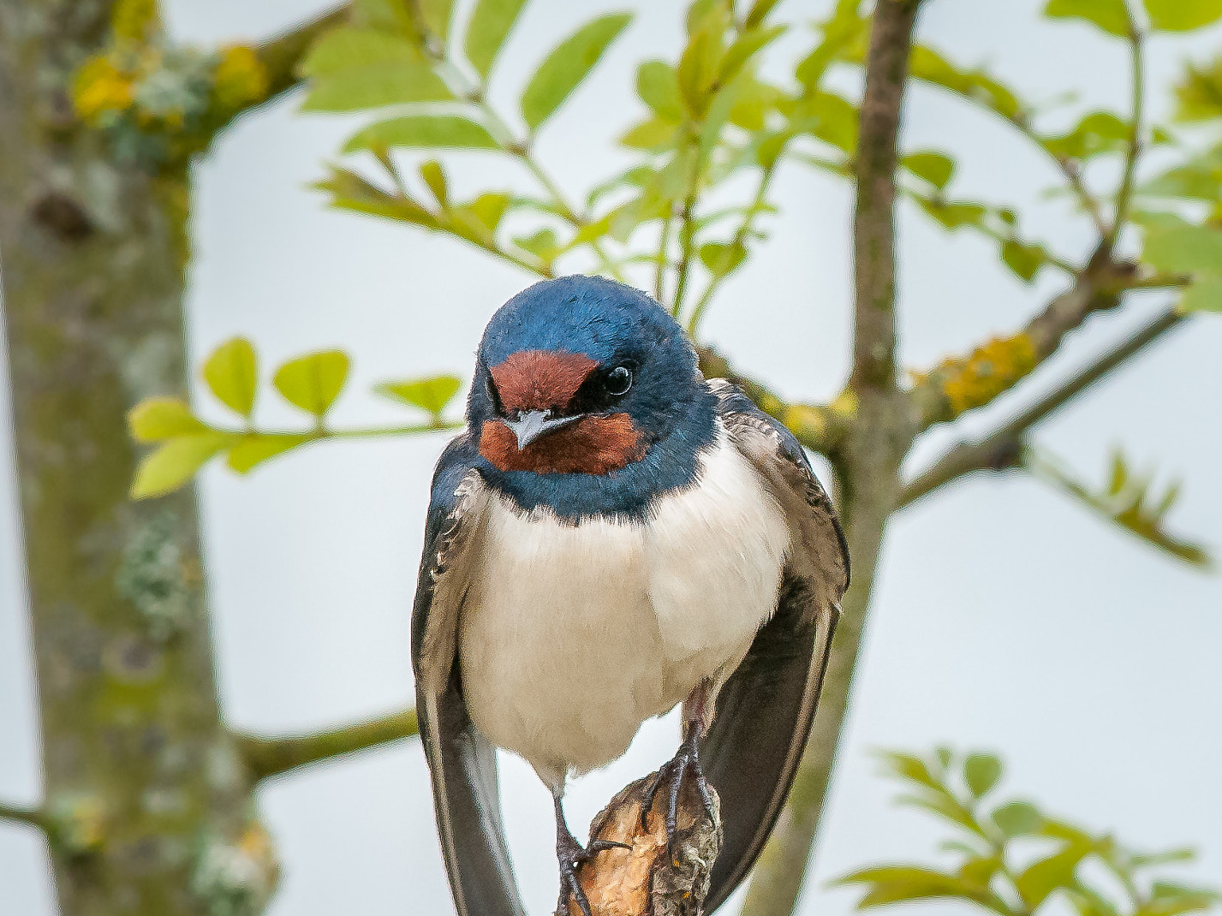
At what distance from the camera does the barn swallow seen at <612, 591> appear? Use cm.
The camera sees the barn swallow seen at <612, 591> at a depth of 45.0 centimeters.
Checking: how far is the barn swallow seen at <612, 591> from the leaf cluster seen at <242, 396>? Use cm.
The straight-line distance between the barn swallow seen at <612, 591> and the leaf cluster seen at <242, 396> is 8.4 centimeters.
